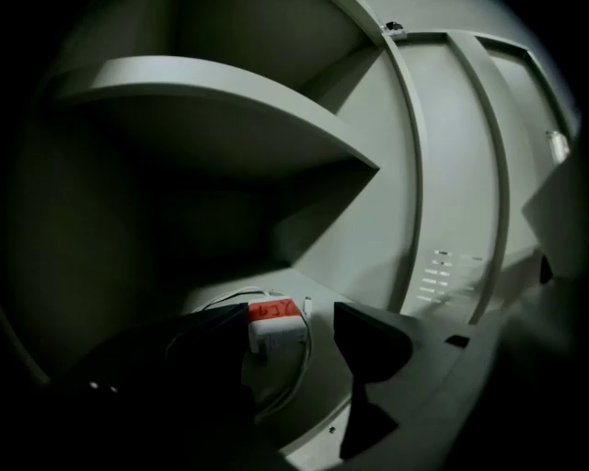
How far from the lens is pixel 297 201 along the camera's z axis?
291mm

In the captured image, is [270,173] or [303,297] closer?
[303,297]

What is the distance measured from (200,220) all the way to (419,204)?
0.443 metres

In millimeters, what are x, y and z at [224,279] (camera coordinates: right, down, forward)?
(-140, 88, 254)

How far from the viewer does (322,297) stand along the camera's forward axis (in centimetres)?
20.9

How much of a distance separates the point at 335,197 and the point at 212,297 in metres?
0.251

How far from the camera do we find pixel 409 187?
4.93 inches

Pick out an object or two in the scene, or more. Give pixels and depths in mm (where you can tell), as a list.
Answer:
- shelf (213, 101)
- red label (273, 309): 137 mm

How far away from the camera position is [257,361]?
0.374 ft

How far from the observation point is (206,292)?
199 millimetres

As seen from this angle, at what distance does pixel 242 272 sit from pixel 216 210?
0.195m

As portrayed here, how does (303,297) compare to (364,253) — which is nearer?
(364,253)

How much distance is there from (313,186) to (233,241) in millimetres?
287

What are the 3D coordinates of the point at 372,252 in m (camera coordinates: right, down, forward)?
(0.103, 0.023, 0.169)

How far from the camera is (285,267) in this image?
33.1 centimetres

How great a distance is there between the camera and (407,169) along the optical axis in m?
0.124

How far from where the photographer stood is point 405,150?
12.1 centimetres

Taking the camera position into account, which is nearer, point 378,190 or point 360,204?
point 378,190
